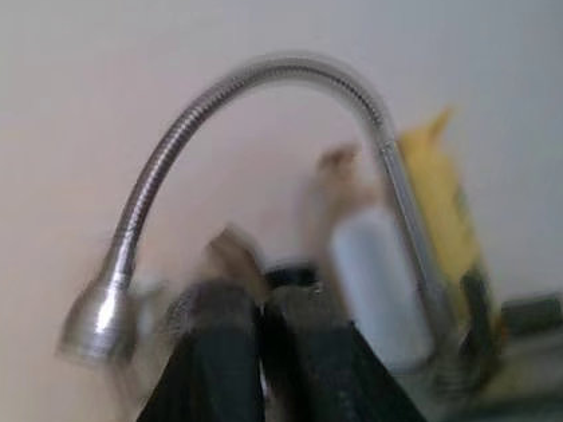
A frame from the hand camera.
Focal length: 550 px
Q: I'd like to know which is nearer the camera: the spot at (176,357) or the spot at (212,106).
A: spot at (176,357)
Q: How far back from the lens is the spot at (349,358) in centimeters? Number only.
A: 6.9
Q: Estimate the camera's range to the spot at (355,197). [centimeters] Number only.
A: 44.7
